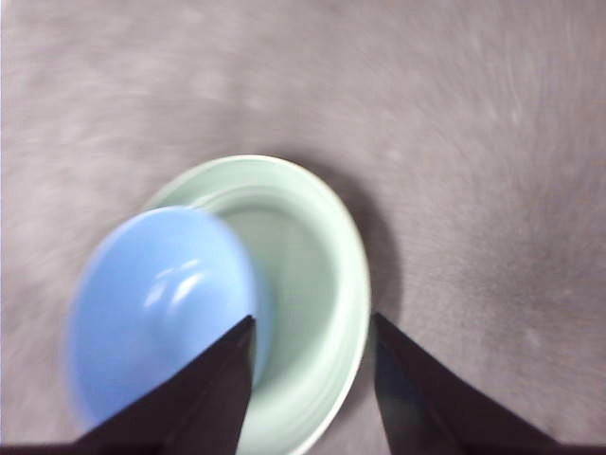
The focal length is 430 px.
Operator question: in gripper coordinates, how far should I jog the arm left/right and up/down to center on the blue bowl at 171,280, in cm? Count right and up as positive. [-9.7, -7.0]
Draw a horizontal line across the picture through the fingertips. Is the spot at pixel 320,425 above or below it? below
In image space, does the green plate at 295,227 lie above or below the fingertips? above
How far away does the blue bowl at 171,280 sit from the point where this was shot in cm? 29.7
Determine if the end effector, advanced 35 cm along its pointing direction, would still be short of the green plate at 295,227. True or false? false
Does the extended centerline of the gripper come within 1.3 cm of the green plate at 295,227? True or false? false
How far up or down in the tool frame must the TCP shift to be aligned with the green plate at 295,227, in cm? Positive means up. -2.9
